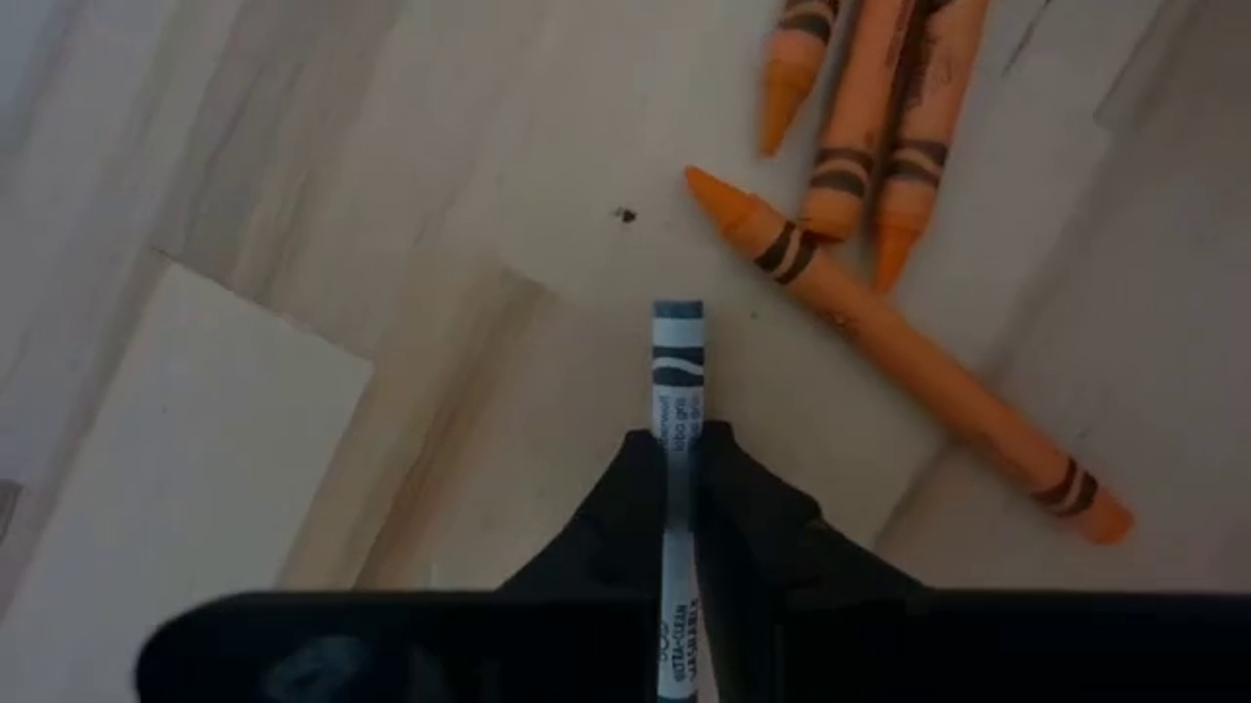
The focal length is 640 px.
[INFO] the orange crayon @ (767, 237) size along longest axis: 9 centimetres
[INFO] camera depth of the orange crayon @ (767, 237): 9 centimetres
